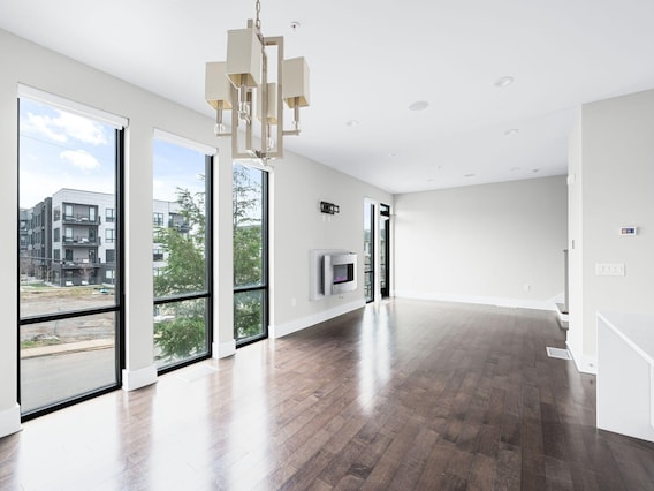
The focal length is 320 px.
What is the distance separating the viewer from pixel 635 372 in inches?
90.2

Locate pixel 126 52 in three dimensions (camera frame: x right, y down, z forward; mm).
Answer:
(-1541, -1475, 2427)

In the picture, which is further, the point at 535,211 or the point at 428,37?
the point at 535,211

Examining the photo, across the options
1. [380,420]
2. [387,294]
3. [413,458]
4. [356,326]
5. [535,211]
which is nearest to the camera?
[413,458]

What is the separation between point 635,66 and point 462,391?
10.1 feet

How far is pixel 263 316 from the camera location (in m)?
4.66

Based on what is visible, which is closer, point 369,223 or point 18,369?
point 18,369

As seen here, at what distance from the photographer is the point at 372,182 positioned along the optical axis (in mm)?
7375

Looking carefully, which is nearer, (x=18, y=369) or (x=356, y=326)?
(x=18, y=369)

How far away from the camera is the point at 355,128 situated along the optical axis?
13.3 feet

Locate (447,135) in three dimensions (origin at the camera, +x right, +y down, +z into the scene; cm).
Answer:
(157, -144, 432)

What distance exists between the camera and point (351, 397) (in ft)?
9.21

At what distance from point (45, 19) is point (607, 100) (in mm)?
4829

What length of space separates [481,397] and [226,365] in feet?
8.27

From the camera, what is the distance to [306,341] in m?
4.47

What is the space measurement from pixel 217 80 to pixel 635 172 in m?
3.92

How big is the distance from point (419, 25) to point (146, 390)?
3.65 meters

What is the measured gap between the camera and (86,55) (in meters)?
2.46

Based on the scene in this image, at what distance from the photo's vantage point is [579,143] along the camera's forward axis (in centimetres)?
354

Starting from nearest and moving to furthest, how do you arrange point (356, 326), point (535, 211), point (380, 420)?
1. point (380, 420)
2. point (356, 326)
3. point (535, 211)

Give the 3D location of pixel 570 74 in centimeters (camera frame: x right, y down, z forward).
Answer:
(207, -146, 285)

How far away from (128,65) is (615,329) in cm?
390

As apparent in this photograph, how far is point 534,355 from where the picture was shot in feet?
13.0
